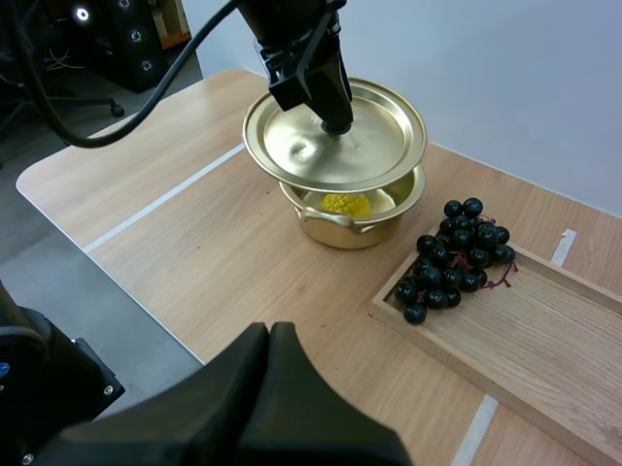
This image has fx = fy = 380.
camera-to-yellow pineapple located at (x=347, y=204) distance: 16.1 in
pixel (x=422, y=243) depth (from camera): 15.5 in
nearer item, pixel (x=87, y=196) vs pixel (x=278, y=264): pixel (x=278, y=264)
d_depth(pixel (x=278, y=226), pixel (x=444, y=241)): 2.4 in
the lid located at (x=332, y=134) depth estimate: 14.0 in
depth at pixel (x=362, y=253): 17.3 in
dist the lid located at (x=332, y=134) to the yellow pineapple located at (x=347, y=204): 3.3 in
